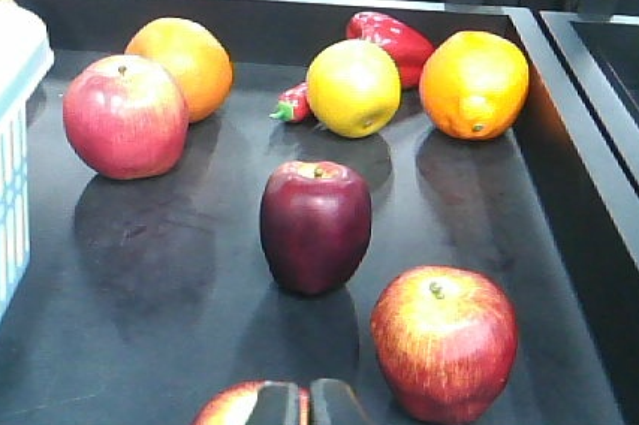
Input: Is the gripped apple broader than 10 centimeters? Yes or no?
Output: no
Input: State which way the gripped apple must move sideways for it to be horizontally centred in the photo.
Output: left
